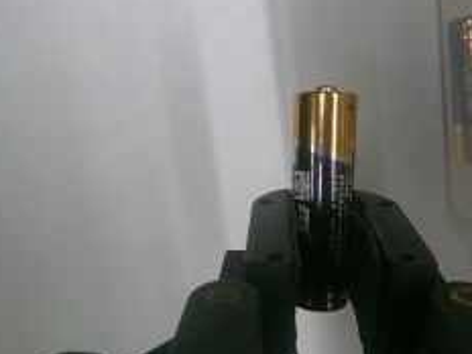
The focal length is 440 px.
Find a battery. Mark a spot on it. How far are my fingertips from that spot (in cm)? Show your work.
Where the fingertips would meet: pixel (321, 243), depth ≈ 11.2 cm
Battery: pixel (324, 106), depth ≈ 8.9 cm
Forward = object depth − fingertip depth = 8.9 − 11.2 = -2.3 cm
Right of the fingertips ≈ -0.1 cm
Down from the fingertips ≈ -2.9 cm
Distance = √(forward² + right² + down²) = √((-2.3)² + (-0.1)² + (-2.9)²) = 3.7 cm
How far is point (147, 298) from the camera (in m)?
0.189
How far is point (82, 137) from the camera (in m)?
0.171
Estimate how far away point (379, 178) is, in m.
0.188
